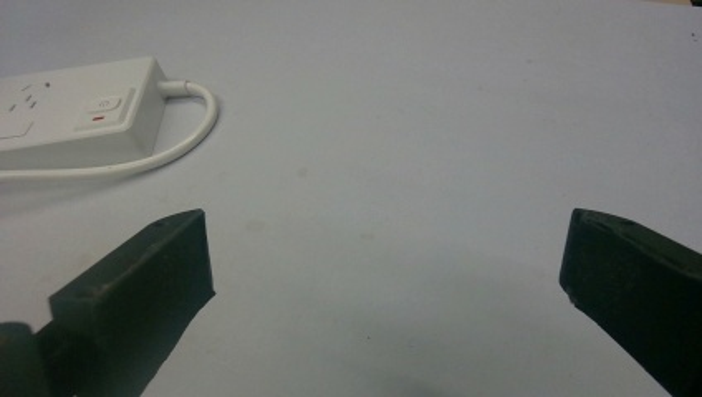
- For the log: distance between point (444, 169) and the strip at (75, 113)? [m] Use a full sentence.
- The actual distance between point (444, 169) and the strip at (75, 113) is close to 0.230 m.
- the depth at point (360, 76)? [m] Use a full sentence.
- The image puts point (360, 76) at a depth of 0.270 m.
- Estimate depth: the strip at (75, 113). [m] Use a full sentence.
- From the viewpoint of this photo, the strip at (75, 113) is 0.225 m away.
